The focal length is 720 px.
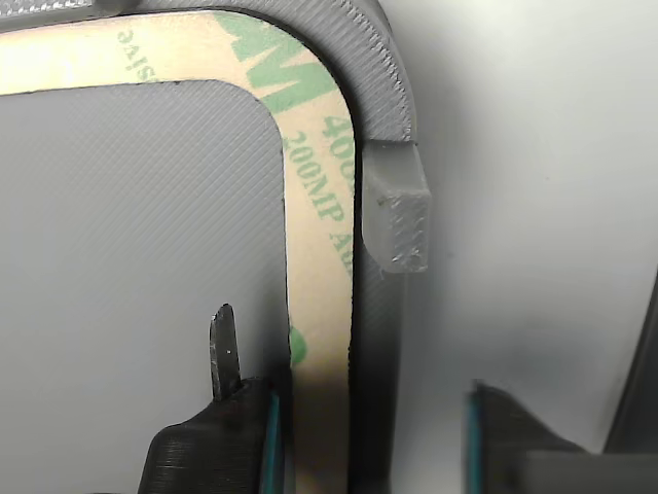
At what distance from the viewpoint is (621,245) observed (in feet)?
0.560

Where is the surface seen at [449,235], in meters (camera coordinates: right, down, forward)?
(0.026, -0.007, 0.169)

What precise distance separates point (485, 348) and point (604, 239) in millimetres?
43

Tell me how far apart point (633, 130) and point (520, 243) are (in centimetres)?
4.1

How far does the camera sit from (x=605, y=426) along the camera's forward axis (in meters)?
0.202

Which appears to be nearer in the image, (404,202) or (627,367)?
(404,202)

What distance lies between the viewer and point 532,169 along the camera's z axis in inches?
6.32

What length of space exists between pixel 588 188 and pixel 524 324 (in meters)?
0.041

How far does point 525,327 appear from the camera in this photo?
0.597 feet

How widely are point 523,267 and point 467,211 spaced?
0.87 inches

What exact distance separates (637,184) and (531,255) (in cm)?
3.4

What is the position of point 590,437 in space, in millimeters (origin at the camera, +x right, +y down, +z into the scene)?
(79, 55, 204)

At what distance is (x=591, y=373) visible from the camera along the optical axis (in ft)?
0.625

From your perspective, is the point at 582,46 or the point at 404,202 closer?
the point at 404,202

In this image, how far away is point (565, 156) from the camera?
159 mm

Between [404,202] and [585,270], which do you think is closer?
[404,202]

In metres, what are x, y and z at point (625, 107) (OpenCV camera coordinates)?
(0.068, -0.037, 0.152)

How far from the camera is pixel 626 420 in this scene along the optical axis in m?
0.199

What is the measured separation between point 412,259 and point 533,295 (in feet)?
0.291

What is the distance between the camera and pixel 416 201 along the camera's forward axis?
9.4cm

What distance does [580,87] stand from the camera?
0.150 meters
